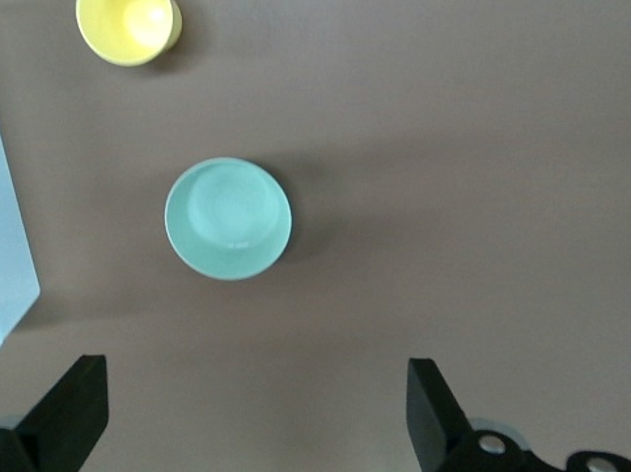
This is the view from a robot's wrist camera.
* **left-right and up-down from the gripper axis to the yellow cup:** 6 in left / 7 in up
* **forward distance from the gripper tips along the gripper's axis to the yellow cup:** 13 in
